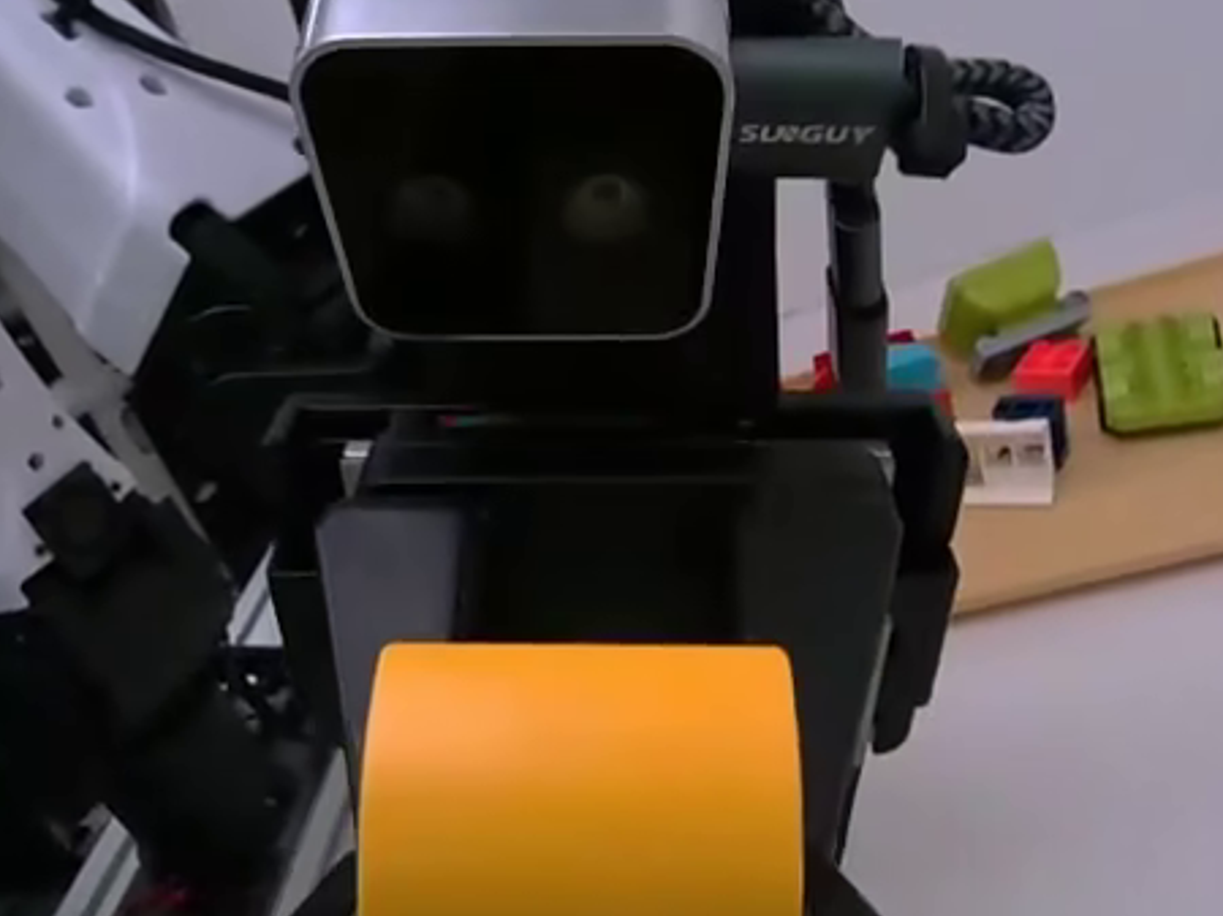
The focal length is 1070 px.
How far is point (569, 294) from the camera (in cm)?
12.1
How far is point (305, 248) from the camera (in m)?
0.246
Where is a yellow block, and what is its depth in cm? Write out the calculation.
Position in the image: (580, 814)
Edge pixels: (360, 899), (800, 899)
Apparent size = 800 − 360 = 440 px
Actual size ≈ 3.1 cm
Depth = focal length × actual size / apparent size = 1070 × 3.1 / 440 = 7.5 cm
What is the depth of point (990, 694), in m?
0.437
